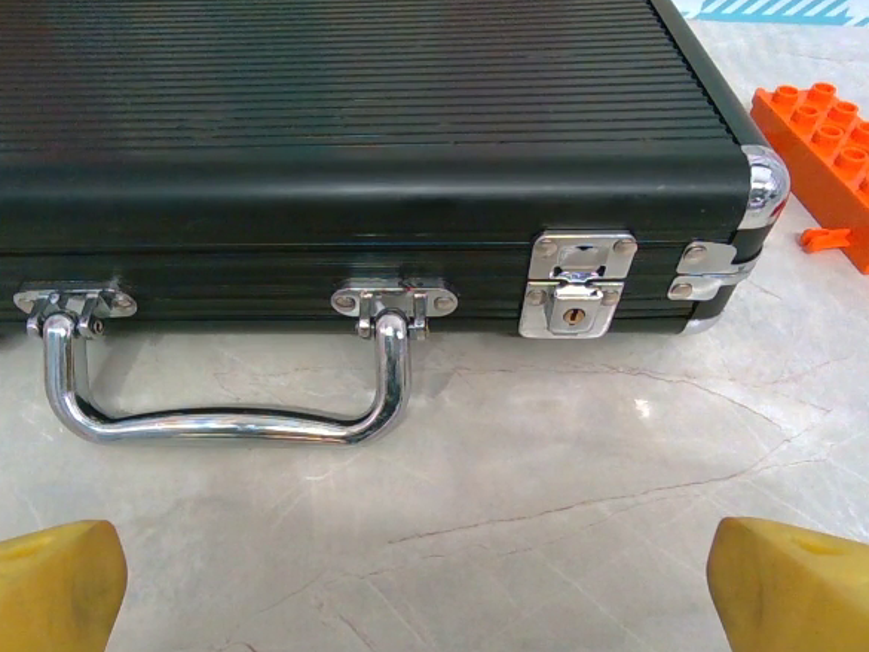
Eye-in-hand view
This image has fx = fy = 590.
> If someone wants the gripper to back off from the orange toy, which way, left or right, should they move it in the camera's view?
left
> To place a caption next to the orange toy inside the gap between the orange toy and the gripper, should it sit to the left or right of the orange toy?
left
